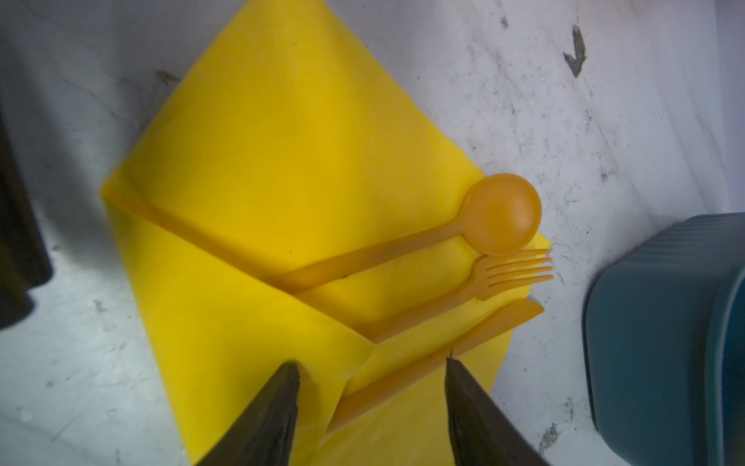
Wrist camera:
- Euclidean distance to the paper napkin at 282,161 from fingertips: 3 in
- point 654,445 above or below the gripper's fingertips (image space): below
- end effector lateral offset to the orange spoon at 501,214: 3 in right
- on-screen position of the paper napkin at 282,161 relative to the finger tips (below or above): above
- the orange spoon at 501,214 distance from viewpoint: 5 in
